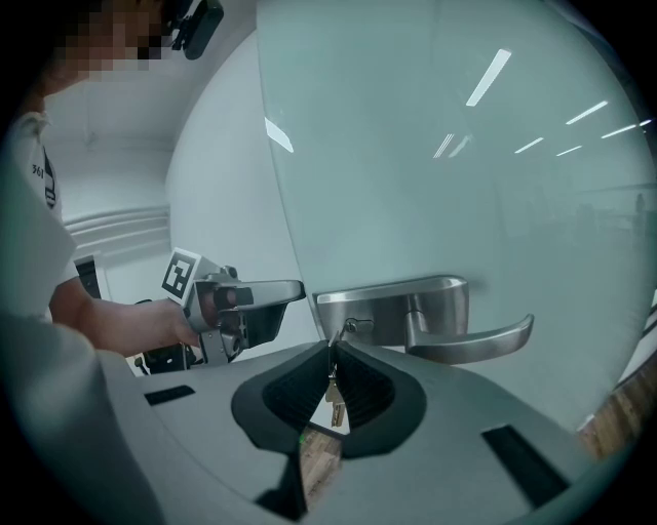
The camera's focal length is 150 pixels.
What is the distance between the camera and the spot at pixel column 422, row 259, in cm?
The camera is 14.6 cm from the spot at pixel column 422, row 259.

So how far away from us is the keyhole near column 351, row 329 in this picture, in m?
Approximately 0.169 m.

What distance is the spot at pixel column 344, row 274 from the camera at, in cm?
It's about 17.7 cm away.

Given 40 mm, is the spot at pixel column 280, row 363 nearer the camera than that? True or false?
false

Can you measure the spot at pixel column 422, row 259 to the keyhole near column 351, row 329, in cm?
My estimate is 10.9 cm.

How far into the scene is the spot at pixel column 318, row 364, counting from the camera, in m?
Roughly 0.090 m from the viewpoint.

